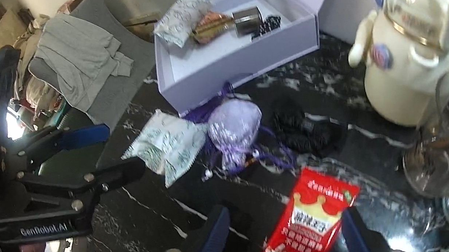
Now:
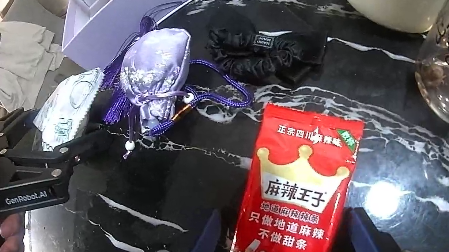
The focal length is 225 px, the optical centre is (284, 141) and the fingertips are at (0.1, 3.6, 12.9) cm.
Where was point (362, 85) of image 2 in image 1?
[365, 161]
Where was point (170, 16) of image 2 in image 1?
[243, 84]
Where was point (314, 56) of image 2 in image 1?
[336, 140]
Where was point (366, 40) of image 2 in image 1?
[376, 129]
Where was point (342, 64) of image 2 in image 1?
[355, 146]
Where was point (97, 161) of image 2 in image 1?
[183, 179]
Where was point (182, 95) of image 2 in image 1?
[252, 151]
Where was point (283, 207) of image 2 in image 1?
[302, 228]
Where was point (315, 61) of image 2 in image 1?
[337, 144]
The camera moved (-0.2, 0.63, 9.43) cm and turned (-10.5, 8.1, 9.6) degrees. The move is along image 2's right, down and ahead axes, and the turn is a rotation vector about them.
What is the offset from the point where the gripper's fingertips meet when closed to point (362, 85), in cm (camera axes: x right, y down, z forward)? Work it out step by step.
In image 1: (365, 161)
Lens distortion: small
Without the rotation = (365, 161) rotated by (10.5, -8.1, -9.6) degrees = (330, 109)
Parallax in x = 330 - 362 = -32 px
Pixels from centre = 330 - 284 = 46 px
Depth = (focal length * move right - pixels from centre * move ahead) / parallax = (225 * (-0.2) - 46 * 9.43) / (-32) = (-45 - 433.78) / (-32) = -478.78 / (-32) = 15.0 cm
Right of the camera ~ 5.5 cm
Down from the camera ~ -4.0 cm
Offset = (right, down, depth) - fingertips = (5.5, -4.0, 15.0) - (0.1, 3.6, 12.9) = (5.4, -7.6, 2.1) cm
Would closing now pinch that exact spot? no
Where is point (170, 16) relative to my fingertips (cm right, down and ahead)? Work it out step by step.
In image 1: (243, 84)
Lens distortion: too large to triangulate
Depth ~ 17.6 cm
Right of the camera ~ -11.3 cm
Down from the camera ~ -12.4 cm
Offset = (right, down, depth) - fingertips = (-11.3, -12.4, 17.6) - (0.1, 3.6, 12.9) = (-11.4, -16.0, 4.7) cm
Would closing now pinch that exact spot? no
